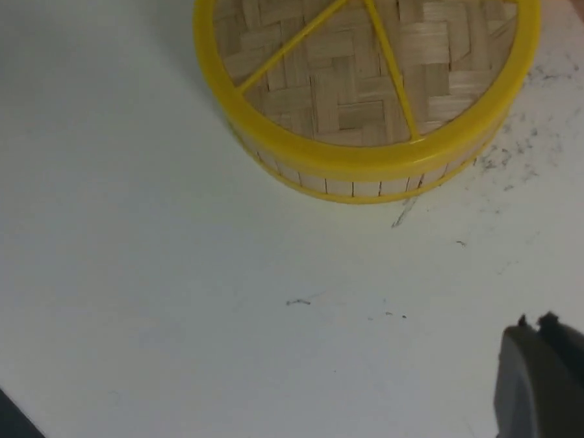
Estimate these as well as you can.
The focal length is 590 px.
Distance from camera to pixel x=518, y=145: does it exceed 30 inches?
nope
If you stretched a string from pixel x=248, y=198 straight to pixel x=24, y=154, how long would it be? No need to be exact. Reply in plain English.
Somewhere around 7 inches.
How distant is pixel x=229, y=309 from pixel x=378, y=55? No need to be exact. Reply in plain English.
They're about 8 inches apart.
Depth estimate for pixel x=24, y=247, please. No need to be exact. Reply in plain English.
Estimated at 18 inches.
